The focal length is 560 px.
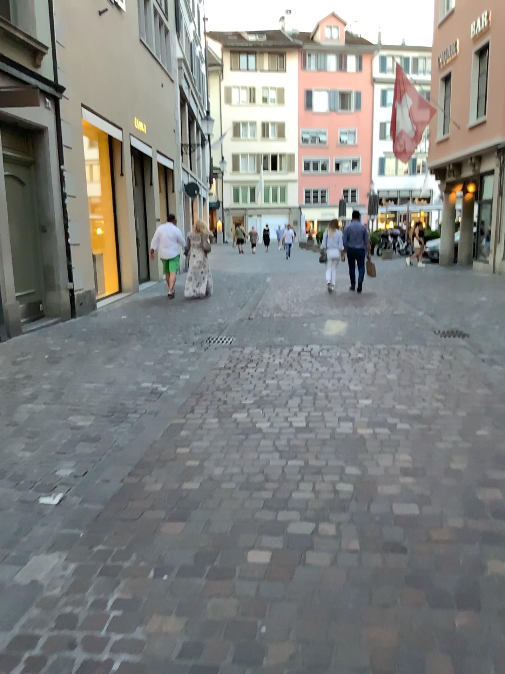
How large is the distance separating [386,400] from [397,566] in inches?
82.7

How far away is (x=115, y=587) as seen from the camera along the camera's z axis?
6.90 ft

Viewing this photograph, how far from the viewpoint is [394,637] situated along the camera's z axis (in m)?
1.78

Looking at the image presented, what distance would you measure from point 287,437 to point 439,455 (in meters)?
0.93

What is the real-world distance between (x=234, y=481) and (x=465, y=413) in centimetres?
183

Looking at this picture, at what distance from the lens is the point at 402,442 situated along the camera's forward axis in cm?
343

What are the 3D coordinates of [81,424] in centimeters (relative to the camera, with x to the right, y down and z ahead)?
(-119, 66, 394)

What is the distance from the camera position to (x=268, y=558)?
7.36ft

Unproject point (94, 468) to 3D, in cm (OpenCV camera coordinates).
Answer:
(-90, 80, 323)

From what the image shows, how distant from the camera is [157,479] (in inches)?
121

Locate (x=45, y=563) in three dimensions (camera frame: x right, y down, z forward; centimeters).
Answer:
(-84, 95, 229)

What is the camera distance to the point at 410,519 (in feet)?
8.29

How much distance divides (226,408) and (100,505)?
1552mm

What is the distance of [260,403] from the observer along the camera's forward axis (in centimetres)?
427

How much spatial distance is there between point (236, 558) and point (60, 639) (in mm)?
712

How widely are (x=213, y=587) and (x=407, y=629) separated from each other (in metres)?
0.70

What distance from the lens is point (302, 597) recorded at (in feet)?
6.53

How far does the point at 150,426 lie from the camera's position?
12.8 feet
